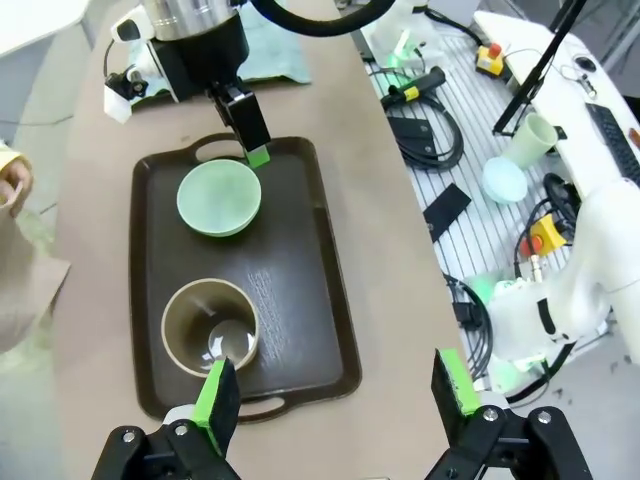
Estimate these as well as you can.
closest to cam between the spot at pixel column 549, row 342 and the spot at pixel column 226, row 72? spot at pixel column 226, row 72
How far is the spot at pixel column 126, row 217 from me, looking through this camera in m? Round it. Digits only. 0.50
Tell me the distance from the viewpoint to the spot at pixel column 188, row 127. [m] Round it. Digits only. 0.57
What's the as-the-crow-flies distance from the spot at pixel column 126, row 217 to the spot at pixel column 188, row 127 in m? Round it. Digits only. 0.19
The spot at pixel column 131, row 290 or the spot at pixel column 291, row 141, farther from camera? spot at pixel column 291, row 141
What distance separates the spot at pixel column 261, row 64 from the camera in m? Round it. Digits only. 0.63
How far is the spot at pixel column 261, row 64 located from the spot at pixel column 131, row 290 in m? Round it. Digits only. 0.47
